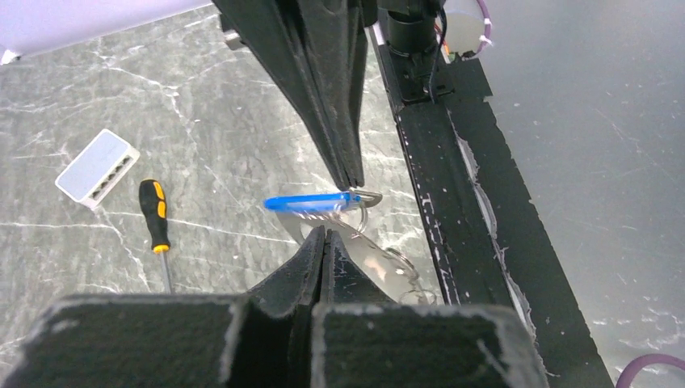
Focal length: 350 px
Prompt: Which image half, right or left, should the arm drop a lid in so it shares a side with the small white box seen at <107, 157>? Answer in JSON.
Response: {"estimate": "left"}

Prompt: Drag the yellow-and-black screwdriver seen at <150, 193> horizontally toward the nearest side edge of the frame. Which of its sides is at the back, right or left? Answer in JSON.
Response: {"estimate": "right"}

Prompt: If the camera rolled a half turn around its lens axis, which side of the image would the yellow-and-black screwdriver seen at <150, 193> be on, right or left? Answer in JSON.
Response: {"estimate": "right"}

